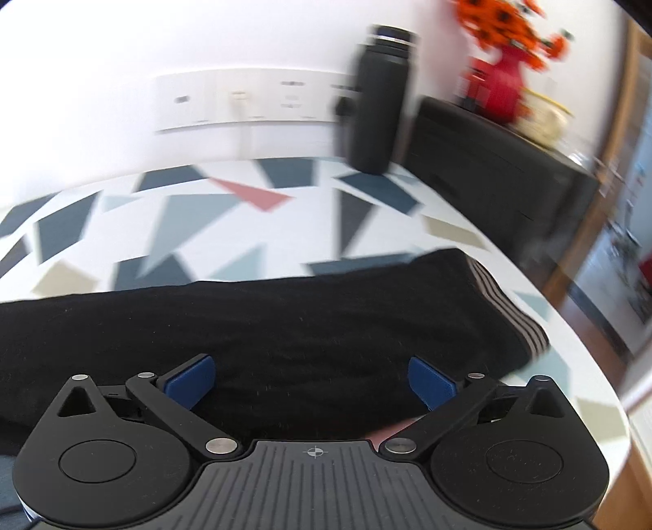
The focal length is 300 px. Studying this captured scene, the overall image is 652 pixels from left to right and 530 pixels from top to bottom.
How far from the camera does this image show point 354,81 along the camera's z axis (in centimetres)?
40.0

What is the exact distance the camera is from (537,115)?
325 millimetres

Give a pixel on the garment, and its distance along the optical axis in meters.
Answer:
(285,322), 0.218 meters

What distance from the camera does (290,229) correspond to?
1.062ft

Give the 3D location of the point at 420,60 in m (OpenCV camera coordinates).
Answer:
(0.205, -0.418, 0.427)

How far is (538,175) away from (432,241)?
0.18 meters

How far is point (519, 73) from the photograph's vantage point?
352mm

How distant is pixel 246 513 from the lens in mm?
39

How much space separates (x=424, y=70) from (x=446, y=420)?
607 millimetres

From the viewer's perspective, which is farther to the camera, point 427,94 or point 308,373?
point 427,94

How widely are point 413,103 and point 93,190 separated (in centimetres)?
57.0

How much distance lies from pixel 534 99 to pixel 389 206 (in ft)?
1.05

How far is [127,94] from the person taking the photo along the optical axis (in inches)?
12.98

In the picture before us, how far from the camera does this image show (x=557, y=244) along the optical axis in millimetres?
415

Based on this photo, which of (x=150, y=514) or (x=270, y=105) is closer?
(x=150, y=514)

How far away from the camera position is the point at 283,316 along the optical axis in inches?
8.73

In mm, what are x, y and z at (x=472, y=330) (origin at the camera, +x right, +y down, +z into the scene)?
(134, 37, 225)

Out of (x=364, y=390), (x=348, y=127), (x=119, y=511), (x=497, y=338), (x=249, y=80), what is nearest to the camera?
(x=119, y=511)
